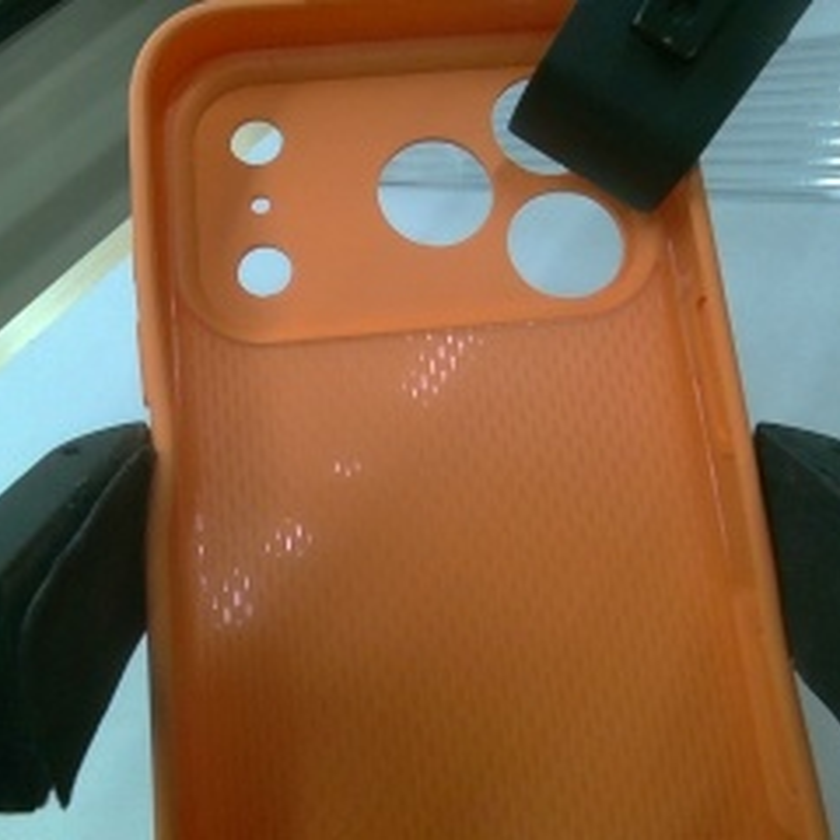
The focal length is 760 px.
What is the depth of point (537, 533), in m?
0.091
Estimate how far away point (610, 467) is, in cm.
9.2
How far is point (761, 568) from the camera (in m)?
0.085
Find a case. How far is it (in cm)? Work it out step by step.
Position in the image: (463, 638)
Edge pixels: (156, 433), (743, 411)
Apparent size = √((743 − 156)² + (433 − 411)²) = 587 px
Actual size ≈ 6.8 cm
Depth = focal length × actual size ÷ apparent size = 760 × 6.8 ÷ 587 = 8.8 cm
